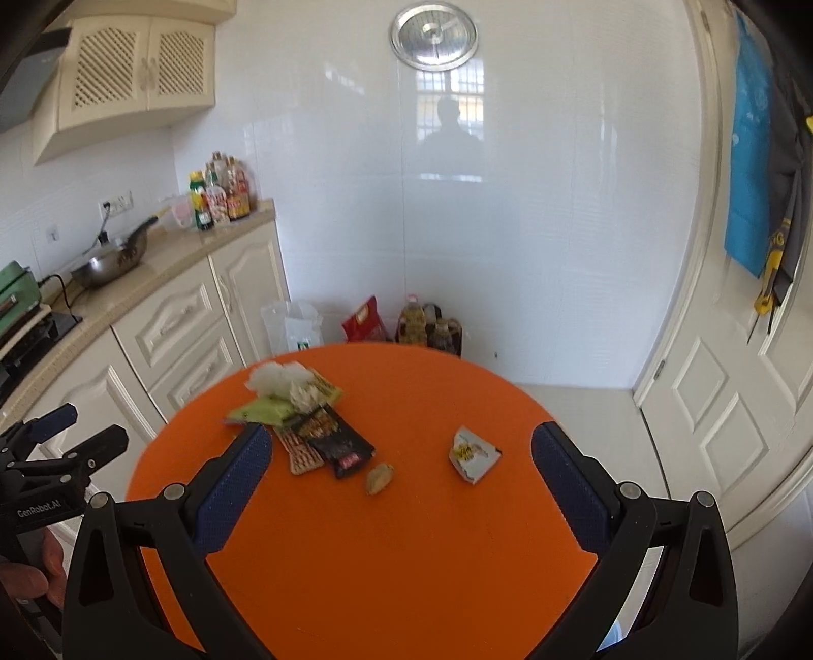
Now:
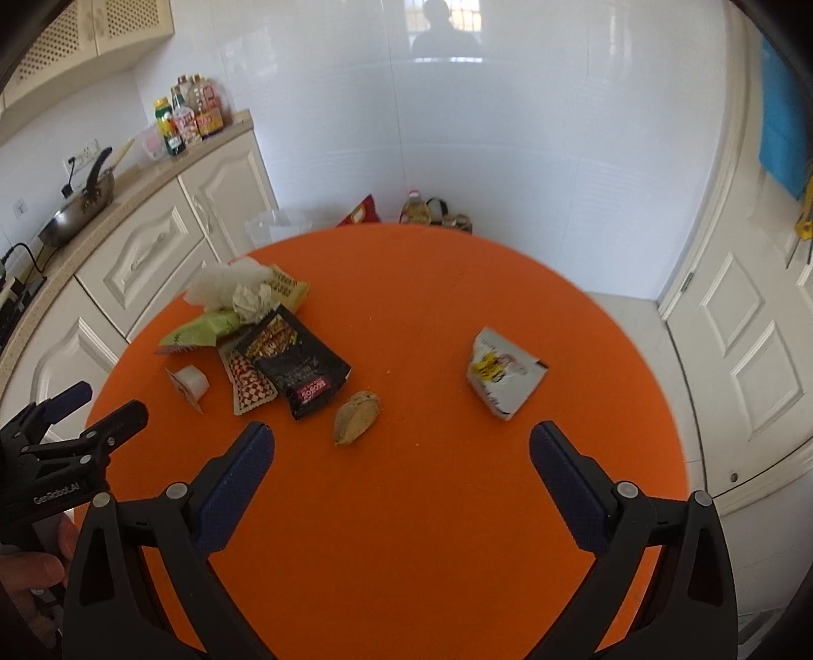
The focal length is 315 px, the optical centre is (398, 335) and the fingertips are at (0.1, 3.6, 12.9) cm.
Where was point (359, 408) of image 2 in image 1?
[382, 473]
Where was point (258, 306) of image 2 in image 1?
[310, 402]
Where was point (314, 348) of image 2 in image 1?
[350, 434]
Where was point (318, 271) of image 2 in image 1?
[349, 380]
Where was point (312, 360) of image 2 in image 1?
[348, 442]
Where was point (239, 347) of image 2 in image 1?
[292, 427]
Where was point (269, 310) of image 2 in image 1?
[317, 406]
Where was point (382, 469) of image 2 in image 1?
[395, 510]
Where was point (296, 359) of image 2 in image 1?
[337, 440]
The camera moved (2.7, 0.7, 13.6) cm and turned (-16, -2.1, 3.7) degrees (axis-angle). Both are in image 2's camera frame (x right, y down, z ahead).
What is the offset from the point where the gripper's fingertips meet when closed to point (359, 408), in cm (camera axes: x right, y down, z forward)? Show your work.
Match in image 1: (382, 473)
Lens distortion: small
With the camera's turn undone = (382, 473) rotated by (16, 2.1, -3.7) degrees = (400, 378)
Shift in x = 400 - 359 = 41 px
Pixels from centre = 400 - 398 = 2 px
Depth = (focal length * move right - pixels from centre * move ahead) / shift = (315 * 2.7 - 2 * 13.6) / 41 = (850.5 - 27.2) / 41 = 823.3 / 41 = 20.1 cm
Right of the camera = (x - centre x) * depth / focal length = (359 - 398) * 20.1 / 315 = -2.5 cm
Down from the camera = (y - centre y) * depth / focal length = (408 - 335) * 20.1 / 315 = 4.7 cm
From the fingertips = (right, down, depth) - fingertips = (-2.5, 4.7, 20.1) - (0.1, 3.6, 12.9) = (-2.6, 1.1, 7.2) cm
Between the fingers? no
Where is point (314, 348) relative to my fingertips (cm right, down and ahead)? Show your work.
Match in image 1: (350, 434)
Lens distortion: small
With the camera's turn undone = (350, 434) rotated by (16, 2.1, -3.7) degrees = (367, 345)
Shift in x = 367 - 314 = 53 px
Pixels from centre = 367 - 398 = -31 px
Depth = (focal length * move right - pixels from centre * move ahead) / shift = (315 * 2.7 - (-31) * 13.6) / 53 = (850.5 - (-421.6)) / 53 = 1272.1 / 53 = 24.0 cm
Right of the camera = (x - centre x) * depth / focal length = (314 - 398) * 24.0 / 315 = -6.4 cm
Down from the camera = (y - centre y) * depth / focal length = (348 - 335) * 24.0 / 315 = 1.0 cm
From the fingertips = (right, down, depth) - fingertips = (-6.4, 1.0, 24.0) - (0.1, 3.6, 12.9) = (-6.5, -2.6, 11.1) cm
Between the fingers? no
